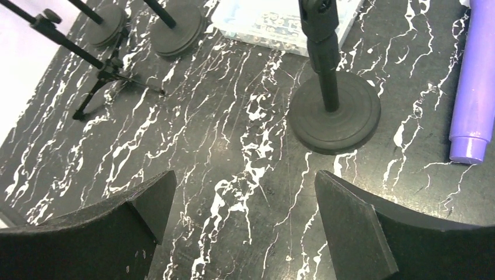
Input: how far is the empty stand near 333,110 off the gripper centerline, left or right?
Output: right by 10.6 centimetres
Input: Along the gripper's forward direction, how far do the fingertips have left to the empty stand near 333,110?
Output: around 14.0 centimetres
